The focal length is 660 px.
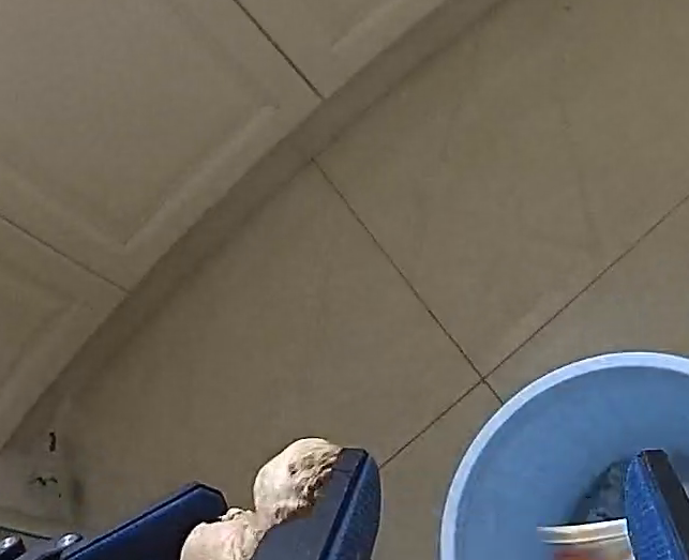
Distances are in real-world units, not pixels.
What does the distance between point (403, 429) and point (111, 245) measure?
53.4cm

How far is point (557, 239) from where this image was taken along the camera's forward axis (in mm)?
771

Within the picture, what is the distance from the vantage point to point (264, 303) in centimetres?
96.5

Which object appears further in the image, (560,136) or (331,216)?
(331,216)

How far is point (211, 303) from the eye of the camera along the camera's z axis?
1021mm

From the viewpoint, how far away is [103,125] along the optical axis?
850 millimetres

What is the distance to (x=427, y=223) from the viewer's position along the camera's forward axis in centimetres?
88.1

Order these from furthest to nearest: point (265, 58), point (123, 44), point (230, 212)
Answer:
point (230, 212) > point (265, 58) > point (123, 44)

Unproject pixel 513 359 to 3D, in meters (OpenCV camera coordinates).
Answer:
(0.191, 0.090, 0.732)

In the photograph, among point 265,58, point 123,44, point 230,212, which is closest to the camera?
point 123,44

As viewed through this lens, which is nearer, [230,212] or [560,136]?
[560,136]

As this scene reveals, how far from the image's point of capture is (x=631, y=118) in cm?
78.7

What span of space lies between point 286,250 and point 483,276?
32.0 cm

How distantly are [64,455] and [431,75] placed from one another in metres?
0.887

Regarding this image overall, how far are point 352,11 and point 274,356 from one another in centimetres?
50.4

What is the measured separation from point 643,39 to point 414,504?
0.703 metres

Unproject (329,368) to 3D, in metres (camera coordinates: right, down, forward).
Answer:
(-0.021, 0.114, 0.858)

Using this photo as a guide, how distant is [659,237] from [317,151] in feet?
1.809

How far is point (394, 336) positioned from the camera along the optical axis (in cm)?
82.9

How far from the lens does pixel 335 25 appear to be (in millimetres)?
922

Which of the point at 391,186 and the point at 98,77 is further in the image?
the point at 391,186

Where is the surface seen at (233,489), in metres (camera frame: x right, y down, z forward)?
(-0.159, 0.278, 0.857)

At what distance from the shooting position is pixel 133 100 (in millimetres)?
847
